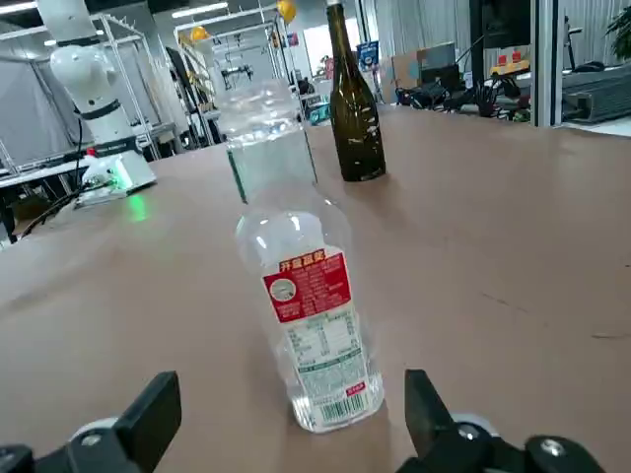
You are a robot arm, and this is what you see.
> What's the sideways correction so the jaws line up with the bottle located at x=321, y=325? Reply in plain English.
Estimate: 1.1 centimetres to the right.
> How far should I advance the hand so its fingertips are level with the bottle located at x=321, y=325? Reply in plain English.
Approximately 3.9 centimetres.
